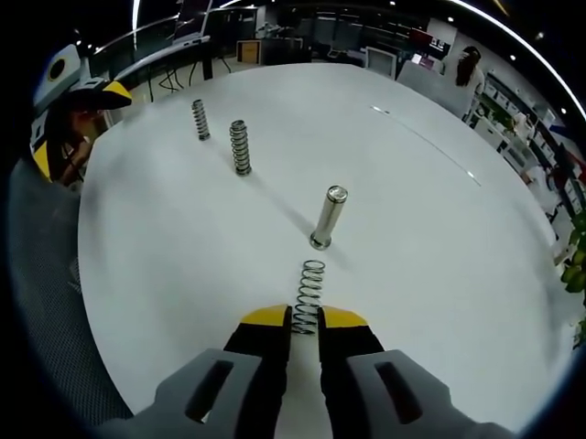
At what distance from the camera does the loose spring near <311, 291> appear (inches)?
Around 5.3 inches.
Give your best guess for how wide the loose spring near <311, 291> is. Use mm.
17 millimeters wide.
